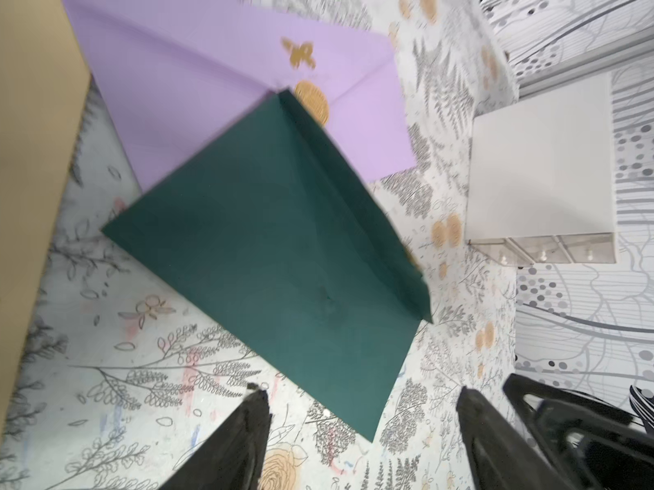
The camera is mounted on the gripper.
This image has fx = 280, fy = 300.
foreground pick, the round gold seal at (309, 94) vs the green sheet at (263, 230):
the green sheet
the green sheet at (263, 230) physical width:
11.8 cm
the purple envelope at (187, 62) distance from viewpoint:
13.2 cm
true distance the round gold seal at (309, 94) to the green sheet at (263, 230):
9.2 cm
